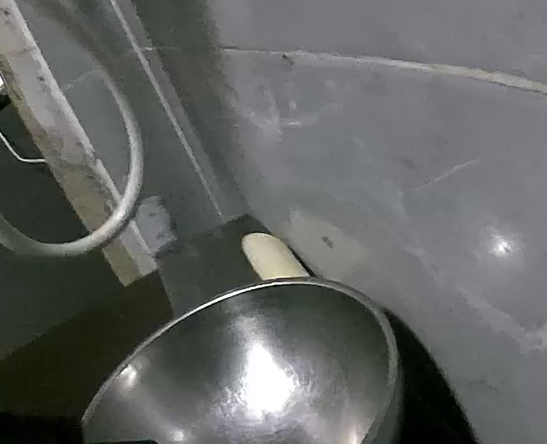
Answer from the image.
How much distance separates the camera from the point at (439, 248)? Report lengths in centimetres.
~14.4 cm

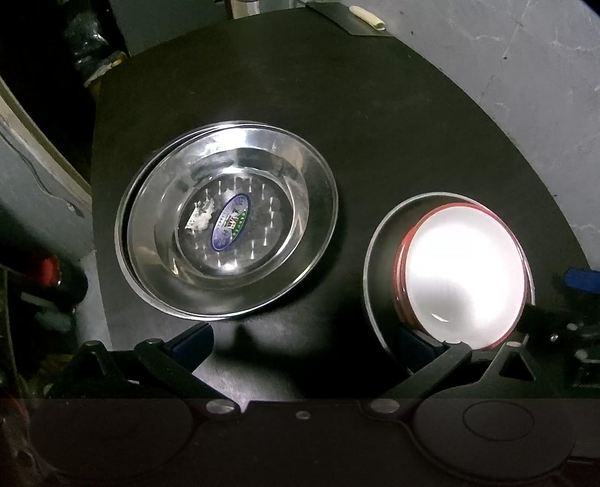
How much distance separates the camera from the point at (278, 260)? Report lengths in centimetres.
~19.3 cm

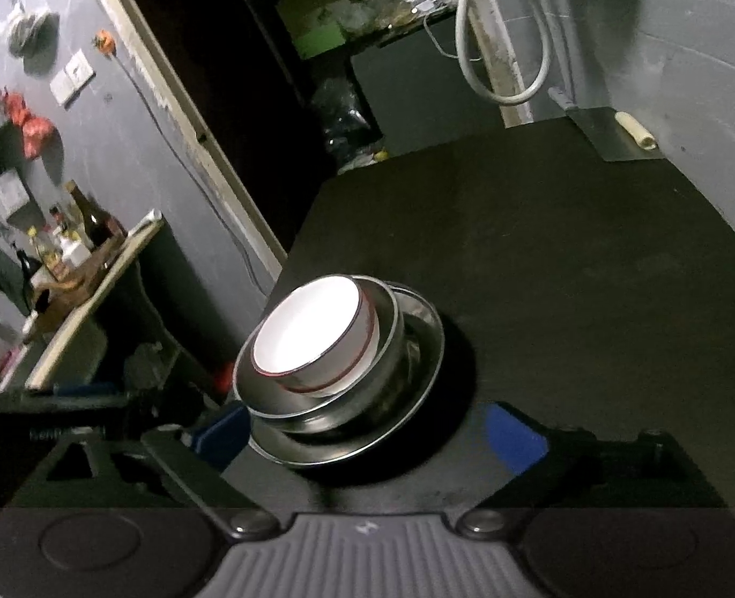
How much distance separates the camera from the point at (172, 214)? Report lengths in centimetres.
~102.6 cm

